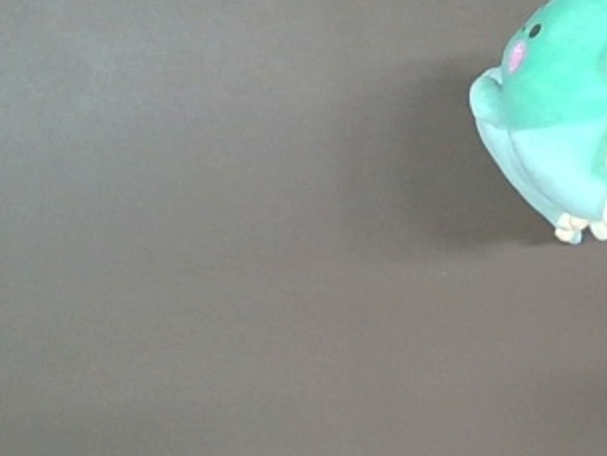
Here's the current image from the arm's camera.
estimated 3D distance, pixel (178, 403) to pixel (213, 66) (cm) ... 26
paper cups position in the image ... paper cups not found
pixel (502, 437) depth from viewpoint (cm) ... 57
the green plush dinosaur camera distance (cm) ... 36
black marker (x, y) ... no black marker in this image
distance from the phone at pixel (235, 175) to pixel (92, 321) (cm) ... can't see any phone
